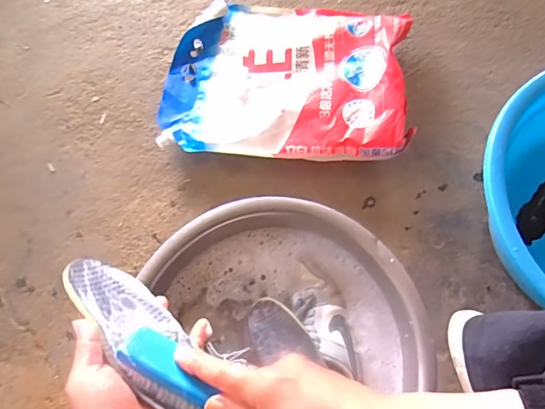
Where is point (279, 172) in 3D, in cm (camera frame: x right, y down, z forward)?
(1.4, -5.9, 85.1)

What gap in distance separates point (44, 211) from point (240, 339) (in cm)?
43.3

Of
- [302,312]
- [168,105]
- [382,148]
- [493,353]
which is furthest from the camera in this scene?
[168,105]

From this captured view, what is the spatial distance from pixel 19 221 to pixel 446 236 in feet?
2.496

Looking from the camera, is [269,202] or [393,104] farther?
[393,104]

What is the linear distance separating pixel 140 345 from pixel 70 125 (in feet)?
2.189

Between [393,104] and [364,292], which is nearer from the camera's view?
[364,292]

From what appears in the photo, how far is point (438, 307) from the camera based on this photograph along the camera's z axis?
765 millimetres

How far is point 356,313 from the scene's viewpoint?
27.02 inches

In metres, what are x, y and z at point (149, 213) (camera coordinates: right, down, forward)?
(-0.224, 0.016, 0.845)

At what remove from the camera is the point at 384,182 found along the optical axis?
0.847m

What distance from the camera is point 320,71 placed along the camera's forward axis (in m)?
0.859

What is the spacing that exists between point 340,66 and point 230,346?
0.532m

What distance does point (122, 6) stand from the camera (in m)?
0.996

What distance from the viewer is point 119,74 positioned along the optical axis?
0.936 metres

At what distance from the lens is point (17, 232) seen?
0.823 metres

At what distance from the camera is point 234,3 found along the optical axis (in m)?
0.979

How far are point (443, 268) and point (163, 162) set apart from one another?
0.541 m

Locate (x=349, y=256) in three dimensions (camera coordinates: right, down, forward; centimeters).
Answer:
(11.9, 7.9, 70.8)

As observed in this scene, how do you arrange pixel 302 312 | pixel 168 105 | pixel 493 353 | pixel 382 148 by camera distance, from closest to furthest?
pixel 493 353
pixel 302 312
pixel 382 148
pixel 168 105

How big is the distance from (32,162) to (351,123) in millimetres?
599

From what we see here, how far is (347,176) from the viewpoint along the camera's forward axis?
85.2cm

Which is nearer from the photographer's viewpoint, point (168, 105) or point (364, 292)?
point (364, 292)
